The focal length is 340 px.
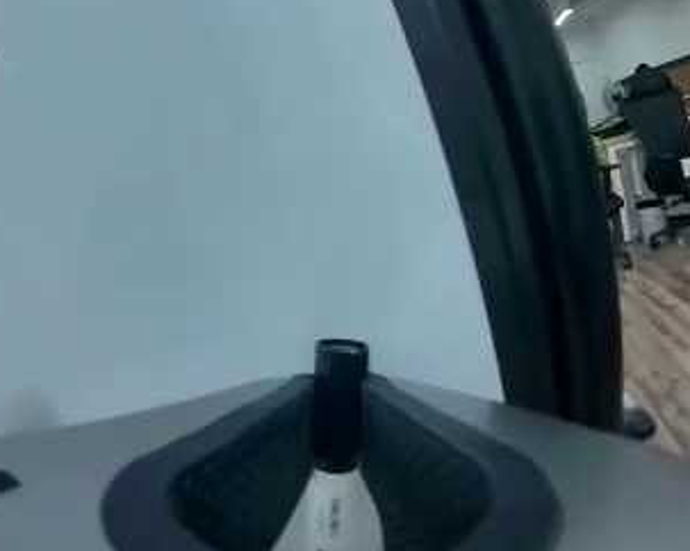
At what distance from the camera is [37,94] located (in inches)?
4.11

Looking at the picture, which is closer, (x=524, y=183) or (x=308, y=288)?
(x=524, y=183)

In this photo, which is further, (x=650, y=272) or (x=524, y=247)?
(x=650, y=272)

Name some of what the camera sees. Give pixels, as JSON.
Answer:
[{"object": "whiteboard marker", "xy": [326, 524]}]

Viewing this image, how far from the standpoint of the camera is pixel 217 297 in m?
0.130

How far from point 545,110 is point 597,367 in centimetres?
8.5

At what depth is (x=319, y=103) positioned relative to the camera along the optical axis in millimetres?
97

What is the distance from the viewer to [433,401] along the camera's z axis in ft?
0.317

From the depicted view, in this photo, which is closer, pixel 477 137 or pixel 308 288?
pixel 477 137

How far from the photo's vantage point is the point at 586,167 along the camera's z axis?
0.084 meters

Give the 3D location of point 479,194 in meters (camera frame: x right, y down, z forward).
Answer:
(0.040, -0.023, 0.097)

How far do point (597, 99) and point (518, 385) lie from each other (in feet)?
15.778

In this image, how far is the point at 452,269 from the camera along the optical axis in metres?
0.108

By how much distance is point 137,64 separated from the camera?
0.323 feet

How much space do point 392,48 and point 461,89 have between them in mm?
25

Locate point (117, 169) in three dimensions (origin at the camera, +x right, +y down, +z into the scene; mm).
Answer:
(-94, -40, 120)

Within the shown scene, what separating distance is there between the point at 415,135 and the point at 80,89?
13.1 centimetres

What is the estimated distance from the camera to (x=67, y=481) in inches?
1.91
